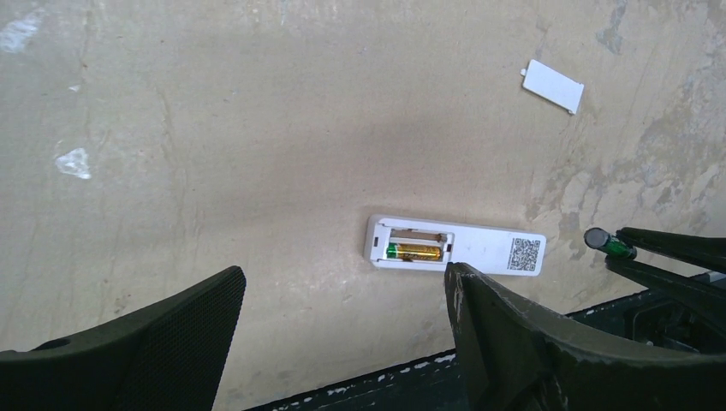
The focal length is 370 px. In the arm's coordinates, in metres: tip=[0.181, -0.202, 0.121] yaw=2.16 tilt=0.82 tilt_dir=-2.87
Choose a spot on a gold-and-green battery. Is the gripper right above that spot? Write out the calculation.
Gold-and-green battery: at (404, 252)
Where the gripper would land: (304, 231)
Error right in the image ≈ 0.068 m
Error up in the image ≈ -0.014 m
Image right, in the arm's axes = (cos(yaw), sin(yaw)) = (cos(2.16), sin(2.16)) = (-0.556, 0.831)
Image up, in the arm's axes = (-sin(yaw), cos(yaw)) = (-0.831, -0.556)
Move = error right * image right + error up * image up = 0.068 * (-0.556, 0.831) + (-0.014) * (-0.831, -0.556) = (-0.026, 0.064) m
Target = tip + move = (0.181, -0.202) + (-0.026, 0.064) = (0.155, -0.138) m
Distance to move = sqrt((-0.026)^2 + 0.064^2) = 0.069 m
Lined up (within 0.02 m)? 0.069 >= 0.02, so no
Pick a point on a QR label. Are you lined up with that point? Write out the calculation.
QR label: at (525, 247)
Where the gripper would land: (304, 231)
Error right in the image ≈ 0.172 m
Error up in the image ≈ -0.016 m
Image right, in the arm's axes = (cos(yaw), sin(yaw)) = (cos(2.16), sin(2.16)) = (-0.556, 0.831)
Image up, in the arm's axes = (-sin(yaw), cos(yaw)) = (-0.831, -0.556)
Move = error right * image right + error up * image up = 0.172 * (-0.556, 0.831) + (-0.016) * (-0.831, -0.556) = (-0.082, 0.152) m
Target = tip + move = (0.181, -0.202) + (-0.082, 0.152) = (0.099, -0.050) m
Distance to move = sqrt((-0.082)^2 + 0.152^2) = 0.173 m
Lined up (within 0.02 m)? 0.173 >= 0.02, so no
